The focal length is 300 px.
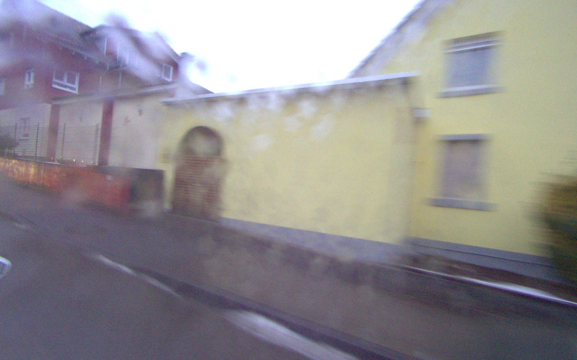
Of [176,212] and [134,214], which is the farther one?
[176,212]

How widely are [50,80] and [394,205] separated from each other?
18507mm

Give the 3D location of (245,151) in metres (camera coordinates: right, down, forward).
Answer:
(-1.20, -0.95, 8.00)

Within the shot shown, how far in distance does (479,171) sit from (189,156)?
25.4 feet

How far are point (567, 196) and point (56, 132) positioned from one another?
61.8ft

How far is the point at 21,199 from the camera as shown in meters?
8.69

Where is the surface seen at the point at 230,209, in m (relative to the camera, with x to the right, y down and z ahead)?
(-1.63, 0.57, 8.19)

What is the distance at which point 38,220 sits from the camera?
21.8 ft

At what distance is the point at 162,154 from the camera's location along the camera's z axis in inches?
375

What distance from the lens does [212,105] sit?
8.63 m

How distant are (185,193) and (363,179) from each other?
531cm

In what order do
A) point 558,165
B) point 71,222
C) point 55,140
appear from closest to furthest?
point 558,165 → point 71,222 → point 55,140

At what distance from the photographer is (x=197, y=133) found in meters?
10.7

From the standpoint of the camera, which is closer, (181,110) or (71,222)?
(71,222)

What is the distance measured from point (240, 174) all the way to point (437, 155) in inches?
201

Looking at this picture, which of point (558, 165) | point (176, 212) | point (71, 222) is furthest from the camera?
point (176, 212)

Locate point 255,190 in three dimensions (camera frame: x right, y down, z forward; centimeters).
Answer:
(-91, 6, 782)

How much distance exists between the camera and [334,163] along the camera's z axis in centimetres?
680

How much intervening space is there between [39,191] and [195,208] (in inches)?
256

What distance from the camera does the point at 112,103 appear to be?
12.0 meters

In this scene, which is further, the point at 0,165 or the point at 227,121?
the point at 0,165

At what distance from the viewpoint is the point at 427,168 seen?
7569mm

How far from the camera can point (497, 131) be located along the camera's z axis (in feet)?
22.2
